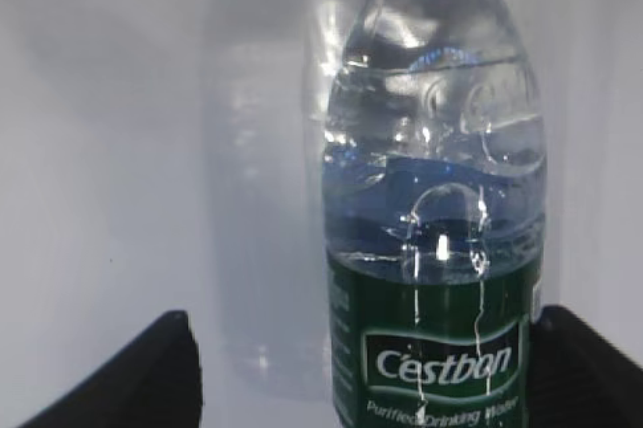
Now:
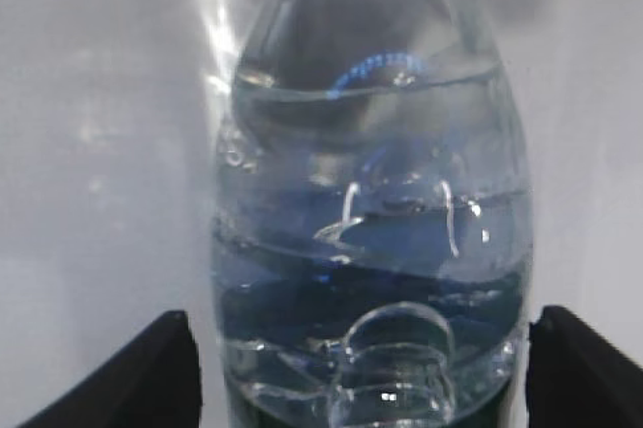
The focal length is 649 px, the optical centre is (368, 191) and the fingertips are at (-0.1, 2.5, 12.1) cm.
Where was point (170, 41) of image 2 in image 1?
[296, 39]
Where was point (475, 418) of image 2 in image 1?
[505, 283]
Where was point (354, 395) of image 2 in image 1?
[419, 252]
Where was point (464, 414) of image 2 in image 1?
[497, 274]
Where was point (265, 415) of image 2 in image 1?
[359, 274]
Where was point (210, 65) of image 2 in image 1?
[322, 56]
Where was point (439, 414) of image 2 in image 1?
[478, 272]
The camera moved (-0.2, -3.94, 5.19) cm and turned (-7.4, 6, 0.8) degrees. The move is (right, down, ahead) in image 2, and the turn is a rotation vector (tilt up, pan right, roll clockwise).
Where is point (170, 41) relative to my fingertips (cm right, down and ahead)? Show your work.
In image 1: (296, 39)
Lens distortion: small
With the camera's turn undone = (296, 39) rotated by (7.4, -6, -0.8) degrees = (219, -55)
Parallax in y = -55 - 41 = -96 px
Pixels from centre = -55 - 191 = -246 px
Depth = (focal length × move down - pixels from centre × move ahead) / parallax = (649 × (-3.94) - (-246) × 5.19) / (-96) = (-2557.06 - (-1276.74)) / (-96) = -1280.32 / (-96) = 13.3 cm
Right of the camera = (x - centre x) × depth / focal length = (170 - 368) × 13.3 / 649 = -4.1 cm
Down from the camera = (y - centre y) × depth / focal length = (41 - 191) × 13.3 / 649 = -3.1 cm
From the fingertips = (right, down, depth) - fingertips = (-4.1, -3.1, 13.3) - (-0.1, 2.5, 12.1) = (-4.0, -5.6, 1.2) cm
Would closing now pinch that exact spot? no
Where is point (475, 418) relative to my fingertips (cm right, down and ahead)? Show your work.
In image 1: (505, 283)
Lens distortion: small
With the camera's turn undone = (505, 283) rotated by (7.4, -6, -0.8) degrees = (435, 196)
Parallax in y = 196 - 418 = -222 px
Pixels from centre = 196 - 191 = 5 px
Depth = (focal length × move down - pixels from centre × move ahead) / parallax = (649 × (-3.94) - 5 × 5.19) / (-222) = (-2557.06 - 25.95) / (-222) = -2583.01 / (-222) = 11.6 cm
Right of the camera = (x - centre x) × depth / focal length = (475 - 368) × 11.6 / 649 = 1.9 cm
Down from the camera = (y - centre y) × depth / focal length = (418 - 191) × 11.6 / 649 = 4.1 cm
From the fingertips = (right, down, depth) - fingertips = (1.9, 4.1, 11.6) - (-0.1, 2.5, 12.1) = (2.0, 1.6, -0.5) cm
Would closing now pinch that exact spot? maybe
